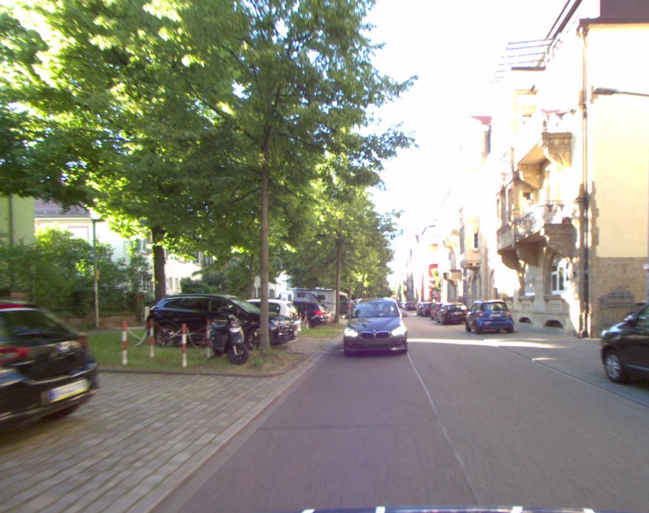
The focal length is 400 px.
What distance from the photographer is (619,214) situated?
13872 millimetres

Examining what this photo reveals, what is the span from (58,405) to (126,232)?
18027 mm

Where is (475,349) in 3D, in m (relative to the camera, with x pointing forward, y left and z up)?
(12.72, -5.12, -3.11)

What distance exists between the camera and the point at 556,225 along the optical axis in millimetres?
15647

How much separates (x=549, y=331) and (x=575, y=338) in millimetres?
2474

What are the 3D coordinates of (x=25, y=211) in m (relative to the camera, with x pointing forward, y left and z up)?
(20.84, 13.21, 1.85)

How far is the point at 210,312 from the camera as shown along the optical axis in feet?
40.5

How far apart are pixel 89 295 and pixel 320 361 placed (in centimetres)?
1180

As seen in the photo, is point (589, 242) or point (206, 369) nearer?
point (206, 369)

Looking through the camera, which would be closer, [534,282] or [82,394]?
[82,394]

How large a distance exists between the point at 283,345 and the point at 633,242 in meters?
13.1

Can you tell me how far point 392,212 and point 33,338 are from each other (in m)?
20.5

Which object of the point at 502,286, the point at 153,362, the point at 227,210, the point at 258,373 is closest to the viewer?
the point at 258,373

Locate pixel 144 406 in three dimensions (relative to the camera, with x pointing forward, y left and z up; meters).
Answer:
(6.42, 2.70, -2.32)

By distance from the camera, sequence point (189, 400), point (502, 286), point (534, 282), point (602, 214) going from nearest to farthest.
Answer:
point (189, 400) → point (602, 214) → point (534, 282) → point (502, 286)

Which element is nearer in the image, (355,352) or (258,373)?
(258,373)

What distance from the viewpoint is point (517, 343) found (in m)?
14.0

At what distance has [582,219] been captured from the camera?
14.3 metres

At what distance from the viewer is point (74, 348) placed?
203 inches

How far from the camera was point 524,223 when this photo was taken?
1839cm

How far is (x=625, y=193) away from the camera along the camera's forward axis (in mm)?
13932

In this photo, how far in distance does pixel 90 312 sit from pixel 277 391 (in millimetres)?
13725

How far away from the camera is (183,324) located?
483 inches
